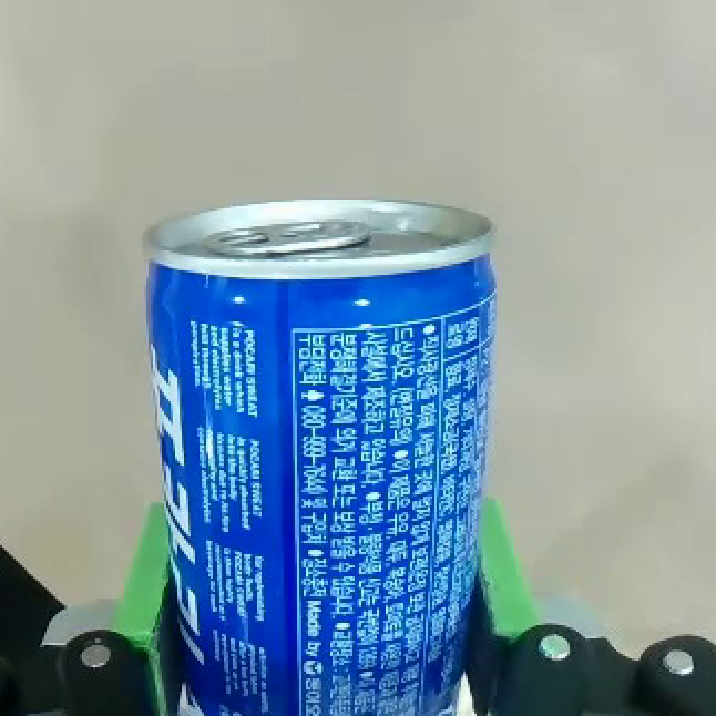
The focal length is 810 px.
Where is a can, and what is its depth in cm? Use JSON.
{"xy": [322, 326], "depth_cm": 9.7}
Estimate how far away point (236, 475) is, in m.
0.10
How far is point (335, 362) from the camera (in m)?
0.10
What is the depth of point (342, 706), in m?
0.11
